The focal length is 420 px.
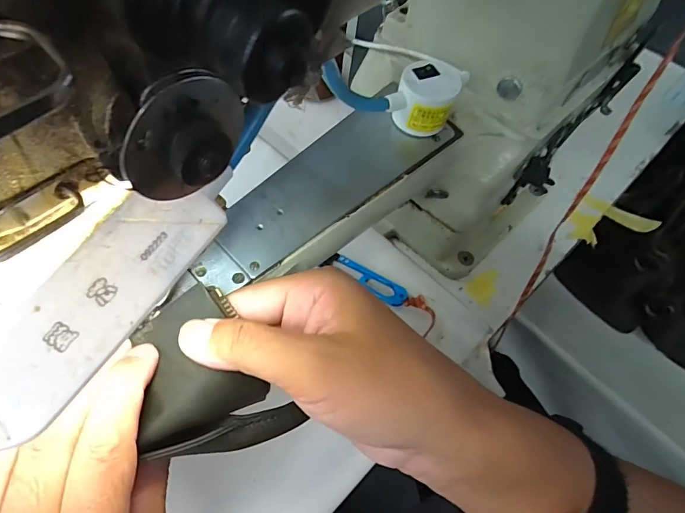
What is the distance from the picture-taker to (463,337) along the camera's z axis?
361 millimetres

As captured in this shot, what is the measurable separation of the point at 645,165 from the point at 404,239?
0.291 meters

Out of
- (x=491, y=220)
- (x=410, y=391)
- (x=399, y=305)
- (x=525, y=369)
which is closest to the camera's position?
(x=410, y=391)

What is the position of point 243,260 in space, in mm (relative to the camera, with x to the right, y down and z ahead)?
(-55, 2, 224)

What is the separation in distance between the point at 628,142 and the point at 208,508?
0.574m

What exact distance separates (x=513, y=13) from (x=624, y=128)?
93 millimetres

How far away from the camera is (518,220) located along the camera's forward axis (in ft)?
1.430

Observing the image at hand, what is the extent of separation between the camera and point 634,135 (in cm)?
52.2

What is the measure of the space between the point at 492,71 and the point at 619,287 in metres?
0.401

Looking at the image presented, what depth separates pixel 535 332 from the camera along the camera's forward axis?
2.041 feet

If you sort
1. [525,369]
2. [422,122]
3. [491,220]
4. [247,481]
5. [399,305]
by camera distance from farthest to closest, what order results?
[525,369] → [491,220] → [399,305] → [247,481] → [422,122]

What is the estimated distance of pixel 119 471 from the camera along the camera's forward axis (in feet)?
0.472

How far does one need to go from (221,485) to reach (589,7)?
0.364m

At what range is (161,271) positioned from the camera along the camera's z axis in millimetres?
102

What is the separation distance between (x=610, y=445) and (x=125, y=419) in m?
0.699

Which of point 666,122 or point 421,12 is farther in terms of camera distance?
point 666,122

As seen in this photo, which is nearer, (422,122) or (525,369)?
(422,122)

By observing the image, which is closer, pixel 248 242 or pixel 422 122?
pixel 248 242

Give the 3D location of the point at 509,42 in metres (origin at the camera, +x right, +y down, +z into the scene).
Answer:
(0.099, -0.129, 0.262)

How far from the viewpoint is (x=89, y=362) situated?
0.302ft

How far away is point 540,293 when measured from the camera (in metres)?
0.630

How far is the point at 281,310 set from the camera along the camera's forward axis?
0.197 metres

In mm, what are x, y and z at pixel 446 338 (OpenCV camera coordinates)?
(84, 68, 353)
